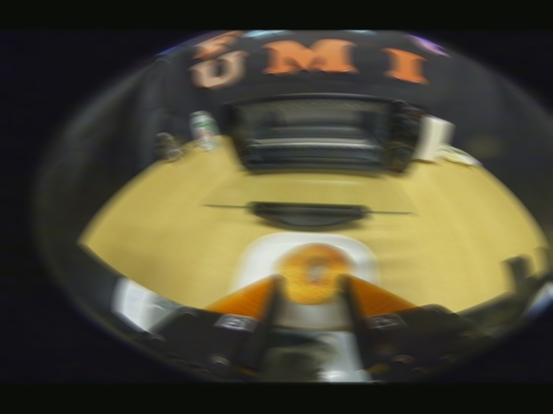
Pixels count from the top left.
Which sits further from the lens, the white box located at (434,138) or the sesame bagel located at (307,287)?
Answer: the white box
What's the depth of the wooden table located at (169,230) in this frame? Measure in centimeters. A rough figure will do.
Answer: approx. 28 cm
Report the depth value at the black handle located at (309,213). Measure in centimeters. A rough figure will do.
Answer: approx. 22 cm
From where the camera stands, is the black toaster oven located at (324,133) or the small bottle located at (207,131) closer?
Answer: the black toaster oven
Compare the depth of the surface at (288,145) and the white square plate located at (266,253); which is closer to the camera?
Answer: the white square plate located at (266,253)
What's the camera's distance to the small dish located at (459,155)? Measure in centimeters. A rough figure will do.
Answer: approx. 37 cm
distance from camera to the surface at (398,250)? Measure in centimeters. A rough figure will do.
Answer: approx. 18 cm
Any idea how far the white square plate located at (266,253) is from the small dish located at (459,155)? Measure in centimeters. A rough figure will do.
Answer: approx. 67 cm
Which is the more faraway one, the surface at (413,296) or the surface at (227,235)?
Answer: the surface at (227,235)
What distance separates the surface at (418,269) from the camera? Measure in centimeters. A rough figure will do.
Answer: approx. 15 cm
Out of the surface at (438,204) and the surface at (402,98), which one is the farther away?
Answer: the surface at (402,98)
